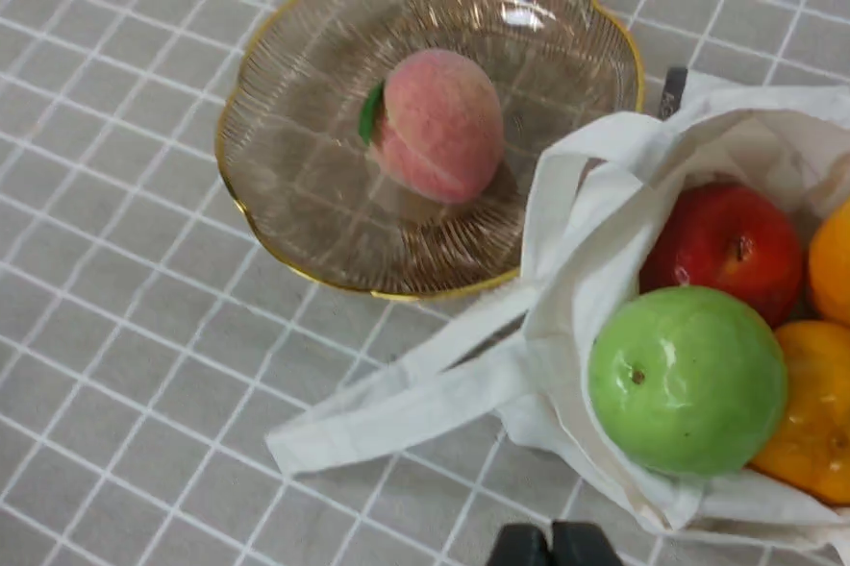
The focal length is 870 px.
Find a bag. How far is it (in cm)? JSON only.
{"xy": [811, 142], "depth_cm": 38.0}
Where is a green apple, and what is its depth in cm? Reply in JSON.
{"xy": [687, 371], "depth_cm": 33.4}
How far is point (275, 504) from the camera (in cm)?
46.9
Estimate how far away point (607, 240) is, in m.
0.393
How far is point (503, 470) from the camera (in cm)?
46.2
